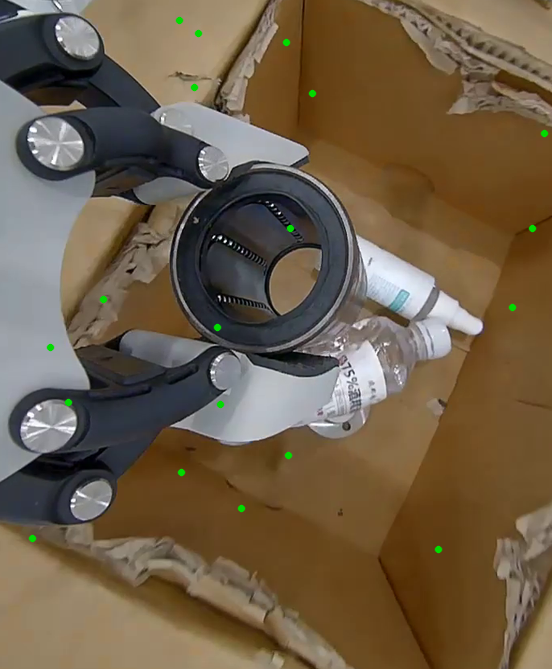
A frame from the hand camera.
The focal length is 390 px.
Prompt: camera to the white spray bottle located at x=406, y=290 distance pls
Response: 10.9 in

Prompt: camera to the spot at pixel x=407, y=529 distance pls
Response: 10.9 in

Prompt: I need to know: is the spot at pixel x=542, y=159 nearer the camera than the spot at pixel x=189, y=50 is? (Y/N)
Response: N

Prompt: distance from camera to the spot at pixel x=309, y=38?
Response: 8.7 in

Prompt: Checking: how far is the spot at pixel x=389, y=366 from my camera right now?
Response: 9.8 in

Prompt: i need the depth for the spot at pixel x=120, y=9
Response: 7.8 in

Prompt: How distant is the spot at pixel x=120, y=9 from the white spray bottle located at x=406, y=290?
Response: 9.5 in

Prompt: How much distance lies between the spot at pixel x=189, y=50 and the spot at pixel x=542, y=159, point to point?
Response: 8.3 in

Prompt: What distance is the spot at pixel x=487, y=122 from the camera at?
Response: 8.1 in

